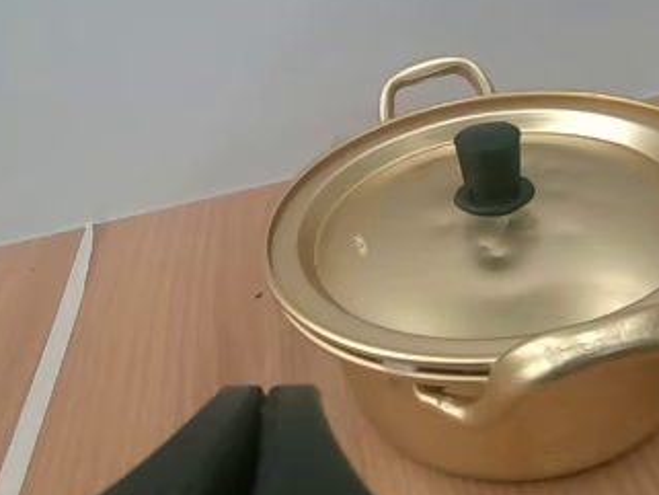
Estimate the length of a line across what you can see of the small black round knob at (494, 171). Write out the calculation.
Physical size ≈ 3.2 cm
Edges: (494, 122), (494, 214)
Size in the image = 214 − 122 = 92 px
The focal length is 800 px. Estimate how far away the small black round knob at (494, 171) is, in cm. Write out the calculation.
Depth = focal length × physical size ÷ size in the image = 800 × 3.2 ÷ 92 = 27.8 cm
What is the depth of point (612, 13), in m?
0.468
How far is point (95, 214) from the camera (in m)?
0.506
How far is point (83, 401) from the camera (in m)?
0.363
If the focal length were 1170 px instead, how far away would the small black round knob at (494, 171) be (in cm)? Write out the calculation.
Depth = focal length × physical size ÷ size in the image = 1170 × 3.2 ÷ 92 = 40.7 cm
